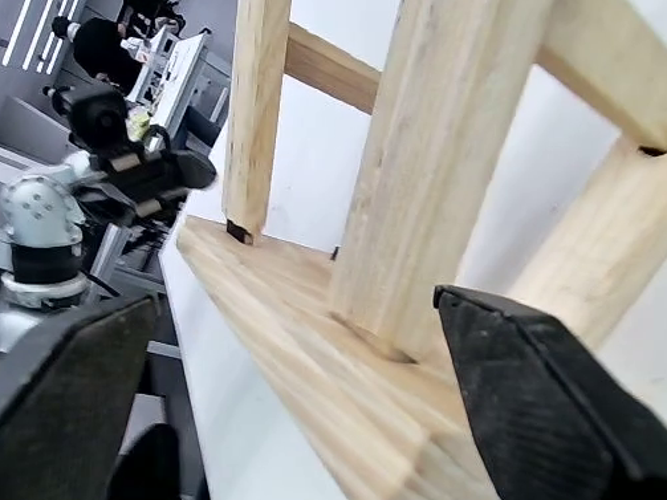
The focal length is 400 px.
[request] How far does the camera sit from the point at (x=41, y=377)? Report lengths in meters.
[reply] 0.058 m.
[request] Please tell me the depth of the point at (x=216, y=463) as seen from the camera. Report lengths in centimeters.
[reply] 38.3 cm.
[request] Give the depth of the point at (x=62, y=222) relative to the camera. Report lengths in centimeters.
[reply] 40.2 cm.
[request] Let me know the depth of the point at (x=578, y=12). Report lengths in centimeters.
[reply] 12.8 cm.
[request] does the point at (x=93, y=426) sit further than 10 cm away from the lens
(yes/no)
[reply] No.
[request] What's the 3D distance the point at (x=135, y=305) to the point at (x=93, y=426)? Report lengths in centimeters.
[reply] 2.6 cm.
